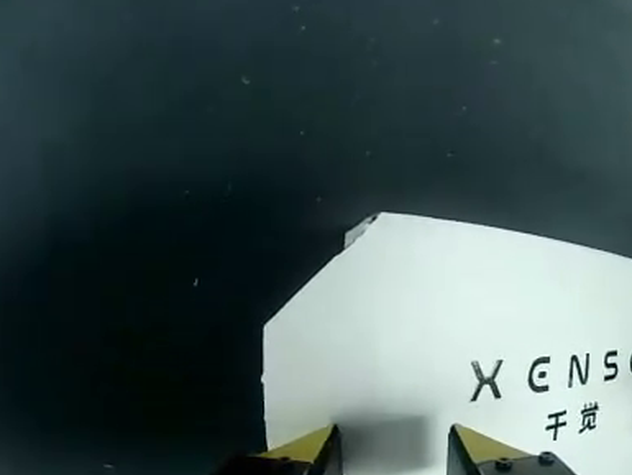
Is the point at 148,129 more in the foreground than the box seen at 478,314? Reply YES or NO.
NO
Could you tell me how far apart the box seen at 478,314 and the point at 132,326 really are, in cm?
It comes to 15.2 cm.
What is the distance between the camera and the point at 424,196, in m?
It's 0.162 m away.
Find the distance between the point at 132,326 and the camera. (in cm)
Maybe 14.4 cm.
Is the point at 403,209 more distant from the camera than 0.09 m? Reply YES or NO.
YES
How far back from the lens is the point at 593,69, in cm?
18.8 cm from the camera.
